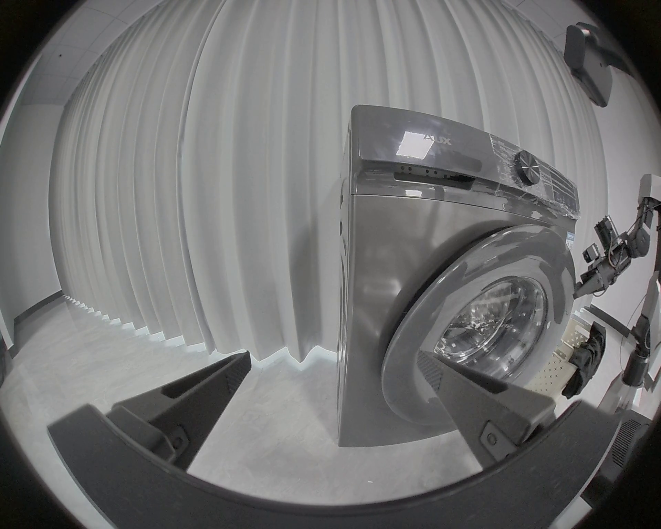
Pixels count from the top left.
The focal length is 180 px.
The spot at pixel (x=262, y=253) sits 0.665 m from the camera.
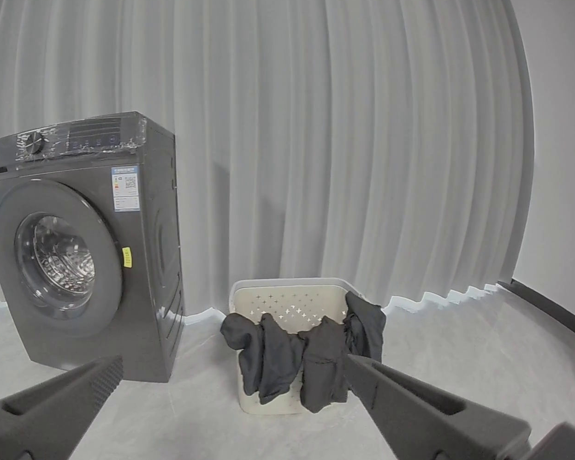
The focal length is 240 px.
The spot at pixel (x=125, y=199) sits 0.483 m from the camera.
